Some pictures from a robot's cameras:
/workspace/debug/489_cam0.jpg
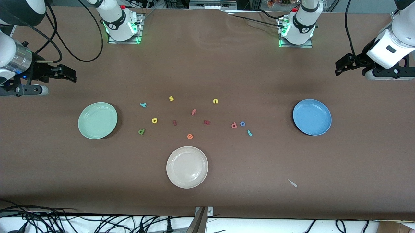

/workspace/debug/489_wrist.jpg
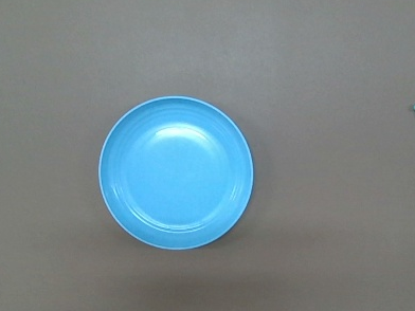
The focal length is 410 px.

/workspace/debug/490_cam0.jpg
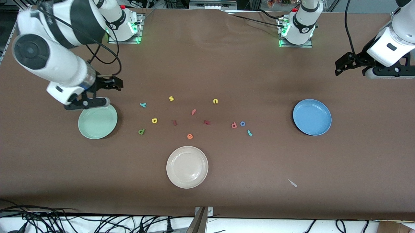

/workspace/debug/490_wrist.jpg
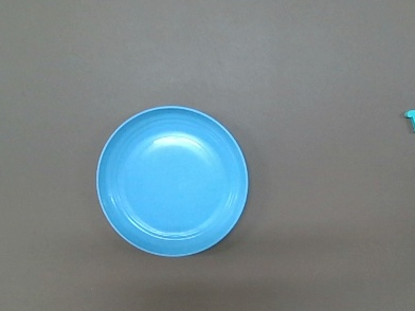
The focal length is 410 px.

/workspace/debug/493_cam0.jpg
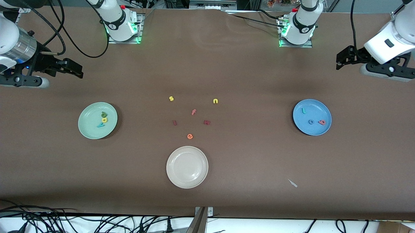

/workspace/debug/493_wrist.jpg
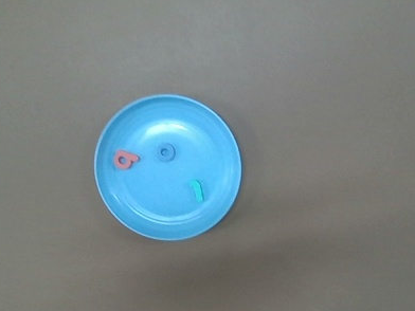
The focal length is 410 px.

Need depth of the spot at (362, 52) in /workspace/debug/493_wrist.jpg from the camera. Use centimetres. 55.7 cm
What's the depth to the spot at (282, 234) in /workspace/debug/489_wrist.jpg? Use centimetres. 55.2 cm
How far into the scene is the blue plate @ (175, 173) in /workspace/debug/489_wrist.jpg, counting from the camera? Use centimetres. 54.4 cm
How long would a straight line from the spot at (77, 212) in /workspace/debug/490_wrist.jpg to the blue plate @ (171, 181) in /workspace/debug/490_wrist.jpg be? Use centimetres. 13.8 cm
